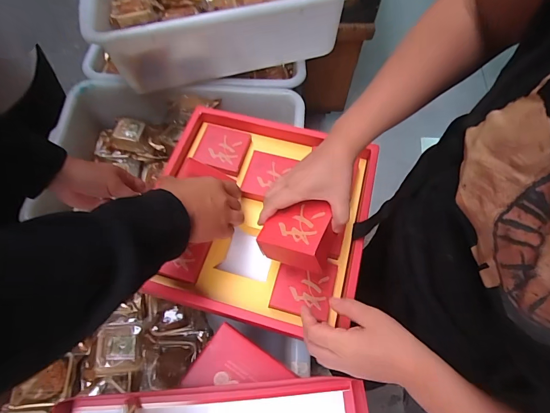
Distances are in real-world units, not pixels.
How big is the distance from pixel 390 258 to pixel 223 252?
255mm

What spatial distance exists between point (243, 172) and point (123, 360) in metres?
0.37

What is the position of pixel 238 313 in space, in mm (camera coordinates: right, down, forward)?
(-52, 150, 481)

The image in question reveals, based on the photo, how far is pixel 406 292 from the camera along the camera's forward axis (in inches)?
15.76

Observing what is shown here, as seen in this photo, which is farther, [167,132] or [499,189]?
[167,132]

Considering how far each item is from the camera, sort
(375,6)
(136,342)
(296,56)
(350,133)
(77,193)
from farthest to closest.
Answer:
1. (375,6)
2. (296,56)
3. (136,342)
4. (77,193)
5. (350,133)

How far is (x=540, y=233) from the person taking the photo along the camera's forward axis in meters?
0.21

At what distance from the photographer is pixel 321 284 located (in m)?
0.51

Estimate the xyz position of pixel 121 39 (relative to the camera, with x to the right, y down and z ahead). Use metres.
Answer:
(-0.261, -0.284, 0.582)

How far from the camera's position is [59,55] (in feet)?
6.10

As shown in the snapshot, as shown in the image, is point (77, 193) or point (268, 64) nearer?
point (77, 193)

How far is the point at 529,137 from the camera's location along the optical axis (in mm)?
217

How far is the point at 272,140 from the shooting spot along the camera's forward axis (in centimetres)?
66.2

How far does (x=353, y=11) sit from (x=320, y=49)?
17.47 inches

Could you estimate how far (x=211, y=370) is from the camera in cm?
43.8

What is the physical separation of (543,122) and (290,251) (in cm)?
28.6

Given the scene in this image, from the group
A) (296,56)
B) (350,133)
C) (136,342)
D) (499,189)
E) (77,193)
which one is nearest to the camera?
(499,189)

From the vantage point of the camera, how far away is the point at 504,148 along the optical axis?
0.755 feet

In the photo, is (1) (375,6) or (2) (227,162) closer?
(2) (227,162)

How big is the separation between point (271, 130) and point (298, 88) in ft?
0.65

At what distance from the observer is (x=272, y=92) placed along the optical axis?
2.475 feet

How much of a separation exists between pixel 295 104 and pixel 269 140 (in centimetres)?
15.0

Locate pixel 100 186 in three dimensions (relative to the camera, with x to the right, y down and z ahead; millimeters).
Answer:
(-254, -29, 499)
